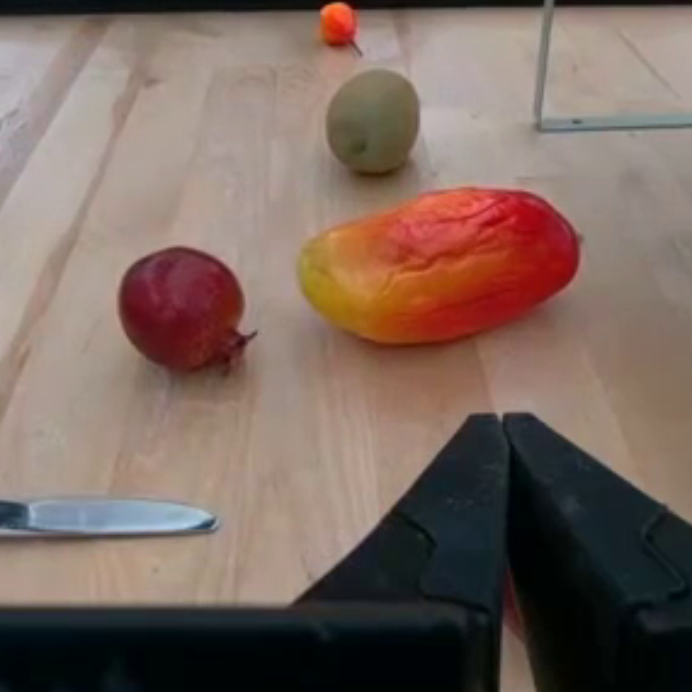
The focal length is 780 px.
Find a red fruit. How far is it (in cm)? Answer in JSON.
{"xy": [183, 297], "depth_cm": 30.1}
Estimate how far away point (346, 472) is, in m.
0.284
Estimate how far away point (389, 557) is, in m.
0.065
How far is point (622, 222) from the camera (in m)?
0.423
